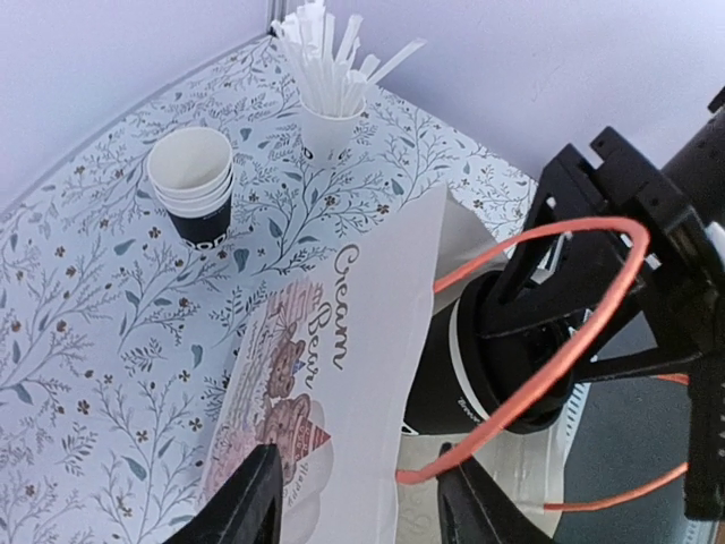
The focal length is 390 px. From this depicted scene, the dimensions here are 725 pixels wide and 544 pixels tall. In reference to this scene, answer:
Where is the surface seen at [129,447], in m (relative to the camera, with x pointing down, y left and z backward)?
(0.190, 0.242, -0.328)

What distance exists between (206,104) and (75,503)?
1.995 ft

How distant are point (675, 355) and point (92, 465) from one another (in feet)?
1.63

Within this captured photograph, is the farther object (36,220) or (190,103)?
(190,103)

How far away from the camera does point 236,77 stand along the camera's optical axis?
629 millimetres

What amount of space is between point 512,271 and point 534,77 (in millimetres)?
577

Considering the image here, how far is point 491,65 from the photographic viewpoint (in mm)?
596

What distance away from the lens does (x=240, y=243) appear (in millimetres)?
471

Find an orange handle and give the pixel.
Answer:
(599, 321)

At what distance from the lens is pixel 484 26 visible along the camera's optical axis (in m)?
0.55

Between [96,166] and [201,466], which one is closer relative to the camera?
[201,466]

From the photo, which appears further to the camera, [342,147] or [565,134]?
[565,134]

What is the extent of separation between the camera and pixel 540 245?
15.2 cm

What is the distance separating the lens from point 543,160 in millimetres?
683

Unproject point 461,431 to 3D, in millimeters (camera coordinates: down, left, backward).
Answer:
(92, -57, -197)

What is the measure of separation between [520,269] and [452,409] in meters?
0.08

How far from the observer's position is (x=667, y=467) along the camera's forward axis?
0.42 meters

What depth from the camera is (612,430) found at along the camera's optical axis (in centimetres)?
44.1
